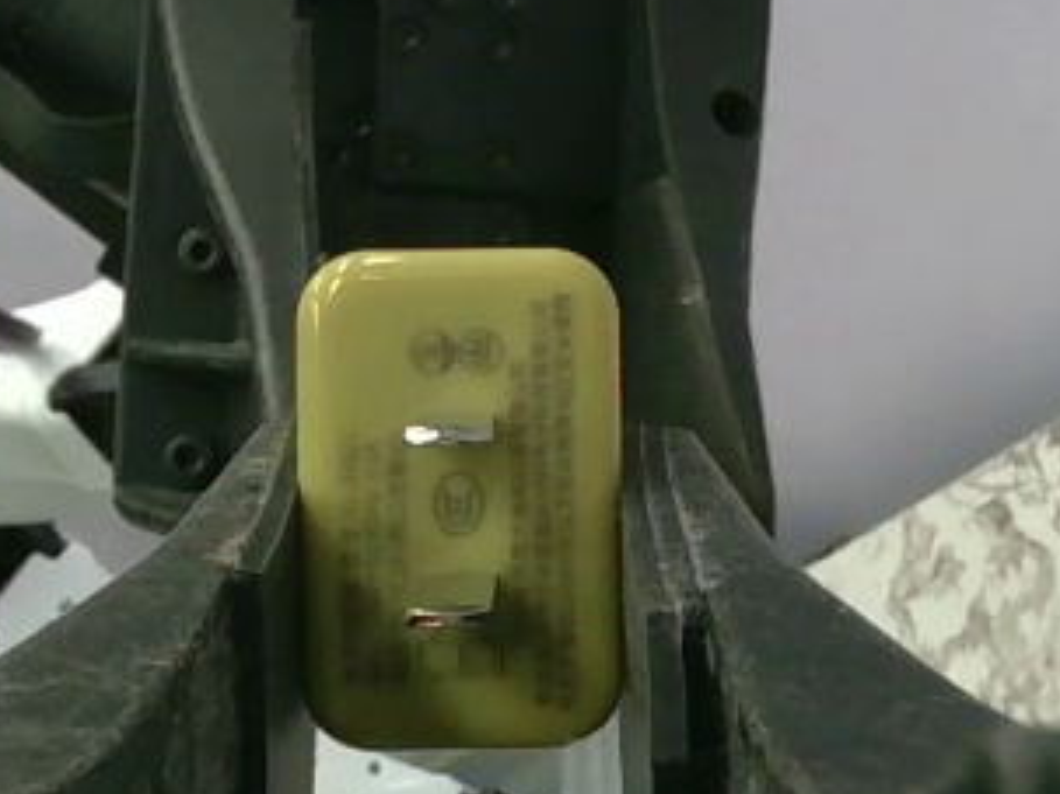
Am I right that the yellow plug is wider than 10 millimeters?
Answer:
Yes
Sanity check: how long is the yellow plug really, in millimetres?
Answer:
39 millimeters
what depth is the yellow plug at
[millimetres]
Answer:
121 millimeters
